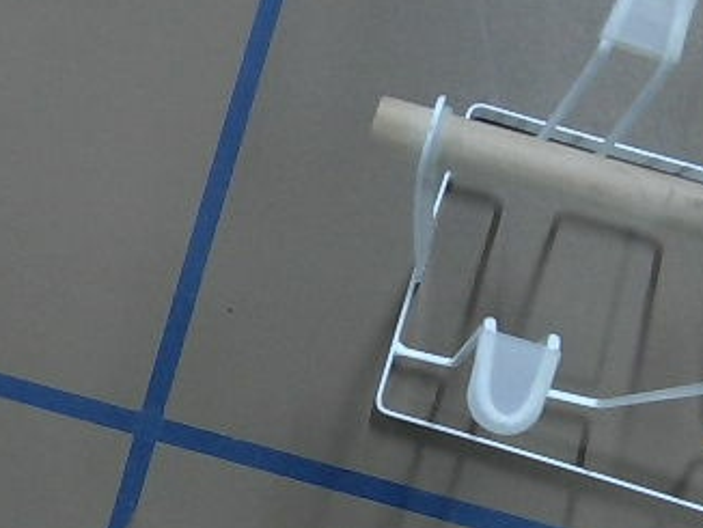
- How far does pixel (x=29, y=57) lie from the point of view of this shot, in centimetres?
- 44.8cm
- What is the true 3D distance from pixel (x=643, y=384) to pixel (x=315, y=35), in centimetres?
- 20.1cm
- How far would I have to move to get from pixel (x=29, y=57) to pixel (x=180, y=477) in a straight line, in centimetres?
- 19.8cm
- What depth does the camera see pixel (x=180, y=477) at, in centimetres?
- 41.0cm
- Could you work out the distance between pixel (x=259, y=156) and pixel (x=579, y=154), in centimetres?
- 21.1cm
